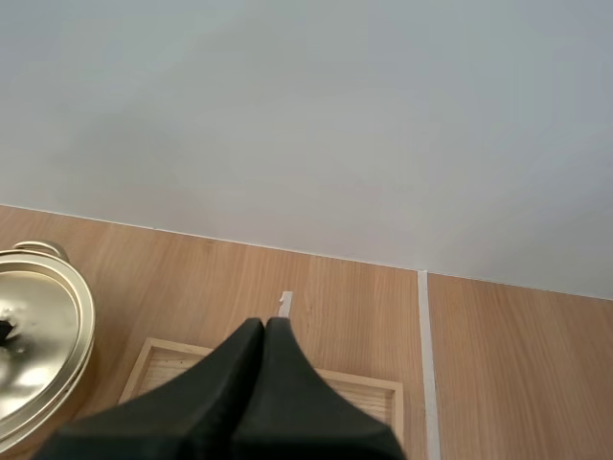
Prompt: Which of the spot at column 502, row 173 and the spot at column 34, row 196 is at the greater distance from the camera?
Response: The spot at column 34, row 196.

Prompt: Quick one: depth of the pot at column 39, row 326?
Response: 12.7in.

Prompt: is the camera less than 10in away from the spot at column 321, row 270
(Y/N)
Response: N.

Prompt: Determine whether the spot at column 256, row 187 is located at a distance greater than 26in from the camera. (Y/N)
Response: N.

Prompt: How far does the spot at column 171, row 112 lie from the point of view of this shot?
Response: 13.1in.

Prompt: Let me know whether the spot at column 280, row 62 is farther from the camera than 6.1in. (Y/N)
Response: Y.

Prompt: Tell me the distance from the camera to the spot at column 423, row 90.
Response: 11.2in.

